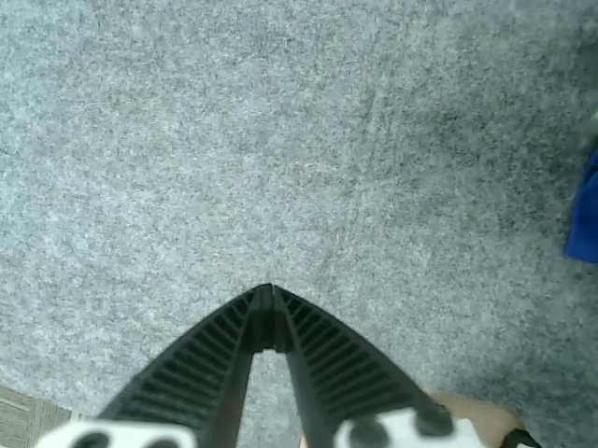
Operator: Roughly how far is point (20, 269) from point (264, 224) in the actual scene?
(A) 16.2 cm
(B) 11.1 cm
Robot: (A)
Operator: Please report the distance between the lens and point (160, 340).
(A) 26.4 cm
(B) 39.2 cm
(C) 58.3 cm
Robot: (A)
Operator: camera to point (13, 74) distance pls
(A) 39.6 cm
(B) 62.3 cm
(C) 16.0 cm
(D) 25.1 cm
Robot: (D)
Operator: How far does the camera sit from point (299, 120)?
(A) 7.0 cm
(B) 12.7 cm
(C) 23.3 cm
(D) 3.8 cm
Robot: (C)
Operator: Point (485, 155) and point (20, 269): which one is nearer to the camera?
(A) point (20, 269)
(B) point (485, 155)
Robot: (B)
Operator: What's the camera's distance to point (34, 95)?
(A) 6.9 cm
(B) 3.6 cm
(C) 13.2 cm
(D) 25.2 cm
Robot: (D)
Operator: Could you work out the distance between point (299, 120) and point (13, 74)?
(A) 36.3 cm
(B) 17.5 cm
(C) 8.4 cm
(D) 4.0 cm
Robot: (B)
